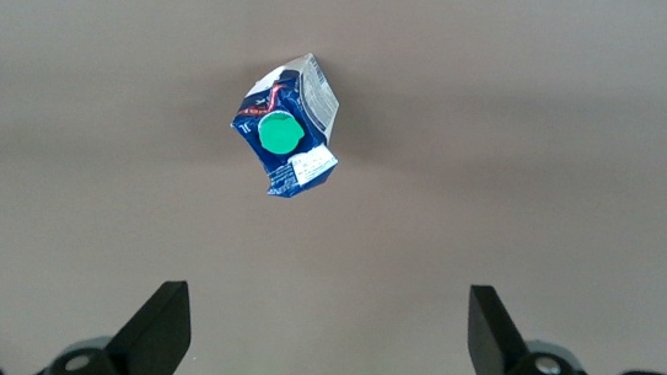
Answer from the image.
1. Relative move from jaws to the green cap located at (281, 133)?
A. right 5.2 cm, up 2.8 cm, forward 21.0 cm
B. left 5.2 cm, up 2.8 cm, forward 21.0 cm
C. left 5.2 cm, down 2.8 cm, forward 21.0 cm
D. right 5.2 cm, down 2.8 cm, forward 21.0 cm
B
